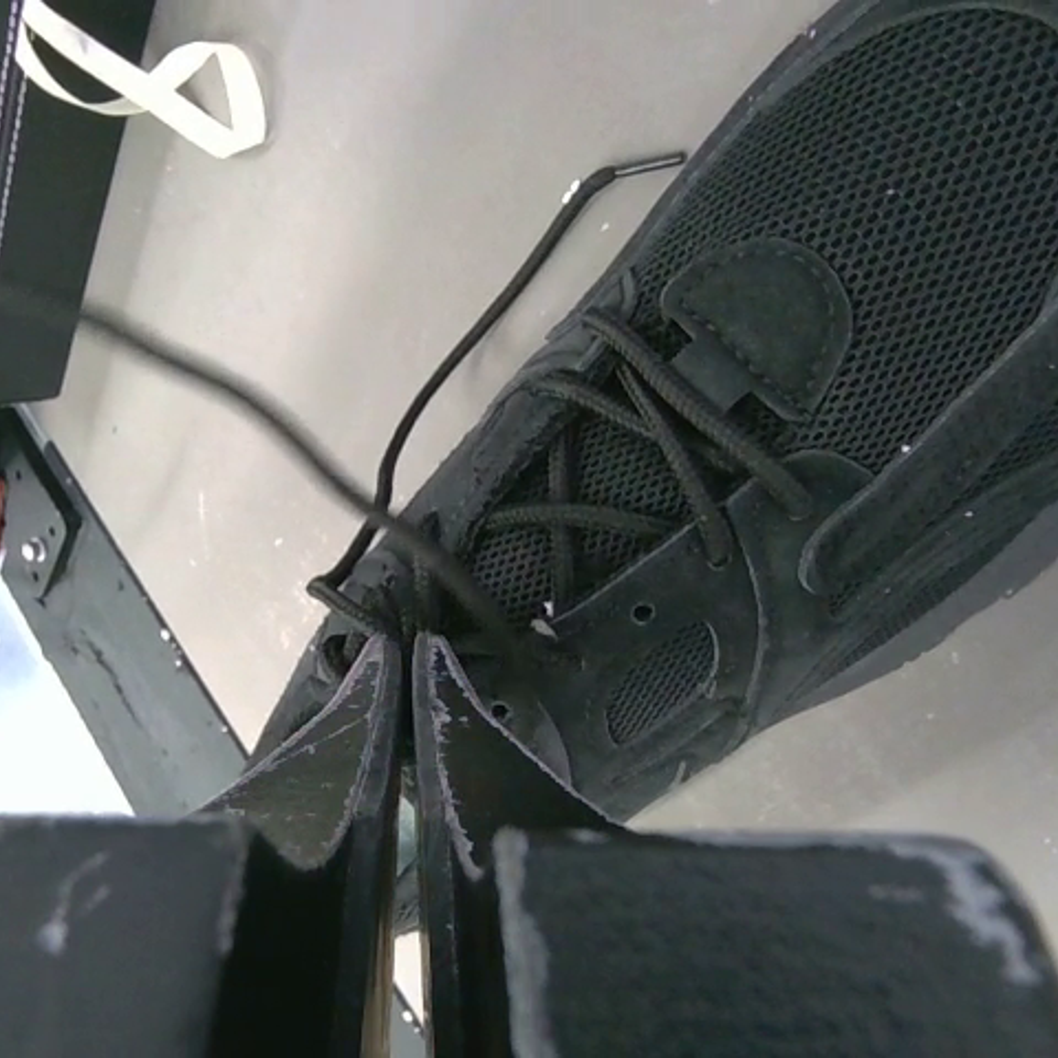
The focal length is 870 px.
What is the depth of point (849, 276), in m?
0.13
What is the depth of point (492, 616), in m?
0.15
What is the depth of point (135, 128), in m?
0.35
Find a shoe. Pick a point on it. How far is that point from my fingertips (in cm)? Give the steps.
Where the fingertips would meet: at (410, 653), depth ≈ 14.9 cm
Shoe: at (825, 417), depth ≈ 13.4 cm
Ahead = object depth − fingertip depth = 13.4 − 14.9 = -1.5 cm
Right of the fingertips ≈ 6.5 cm
Down from the fingertips ≈ -3.9 cm
Total distance = √(ahead² + right² + down²) = √((-1.5)² + 6.5² + (-3.9)²) = 7.7 cm
